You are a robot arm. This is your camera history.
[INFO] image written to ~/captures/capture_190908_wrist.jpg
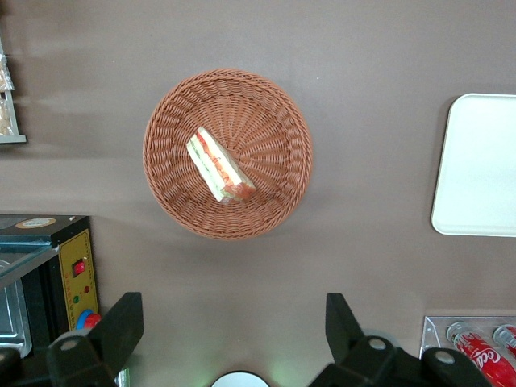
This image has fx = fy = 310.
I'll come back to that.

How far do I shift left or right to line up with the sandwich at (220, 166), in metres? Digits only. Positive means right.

-0.049

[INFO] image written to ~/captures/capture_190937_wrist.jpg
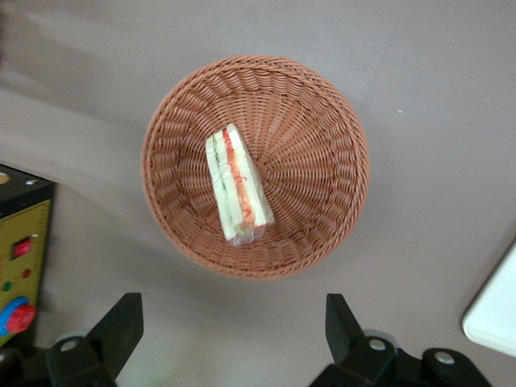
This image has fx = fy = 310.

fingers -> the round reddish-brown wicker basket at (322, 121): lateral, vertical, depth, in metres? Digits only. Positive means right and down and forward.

0.097, -0.110, 0.273

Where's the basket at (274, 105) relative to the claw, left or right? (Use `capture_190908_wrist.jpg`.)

right

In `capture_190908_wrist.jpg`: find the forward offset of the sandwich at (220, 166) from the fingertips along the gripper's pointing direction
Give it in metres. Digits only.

0.349

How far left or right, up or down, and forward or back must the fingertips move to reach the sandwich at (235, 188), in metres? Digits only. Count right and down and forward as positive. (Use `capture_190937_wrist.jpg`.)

-0.015, -0.029, 0.211

